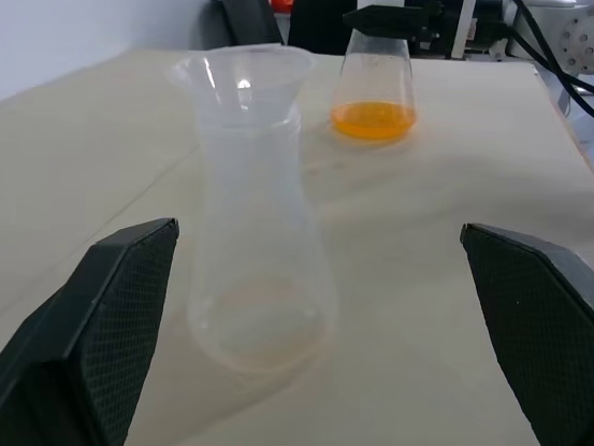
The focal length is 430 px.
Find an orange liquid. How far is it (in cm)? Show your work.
Location: (366, 120)
Endpoints: (332, 120), (415, 120)
Size in pixels = 415 - 332 = 83 px
True size ~ 8.5 cm
Distance from the camera = focal length * true size / size in pixels = 430 * 8.5 / 83 = 44.0 cm
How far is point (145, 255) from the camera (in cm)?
8.0
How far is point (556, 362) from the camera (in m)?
0.068
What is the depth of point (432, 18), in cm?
33.3
